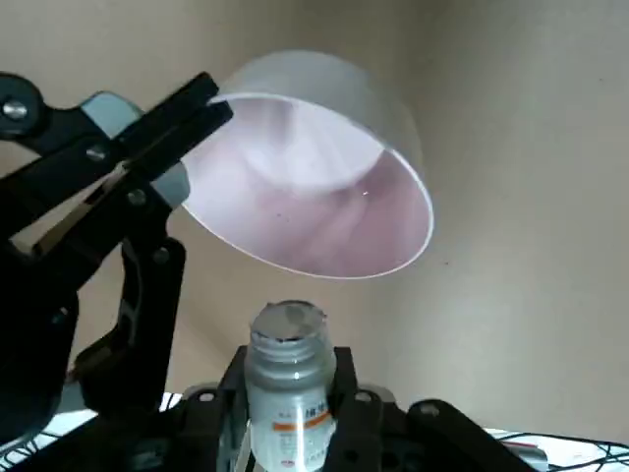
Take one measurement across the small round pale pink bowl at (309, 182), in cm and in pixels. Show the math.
True size ≈ 11.5 cm
Edge pixels: (275, 264), (366, 75)
Apparent size = √((366 − 275)² + (264 − 75)²) = 210 px
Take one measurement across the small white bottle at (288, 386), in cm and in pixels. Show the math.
True size ≈ 2.8 cm
Edge pixels: (247, 386), (330, 386)
Apparent size = 330 − 247 = 83 px
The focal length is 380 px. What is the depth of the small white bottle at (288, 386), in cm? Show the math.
Distance = focal length × true size / apparent size = 380 × 2.8 / 83 = 12.8 cm
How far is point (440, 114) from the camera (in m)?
0.374
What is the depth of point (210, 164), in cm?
20.5
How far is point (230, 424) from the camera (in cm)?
11.3
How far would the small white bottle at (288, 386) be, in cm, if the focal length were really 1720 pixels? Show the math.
Distance = focal length × true size / apparent size = 1720 × 2.8 / 83 = 58.0 cm
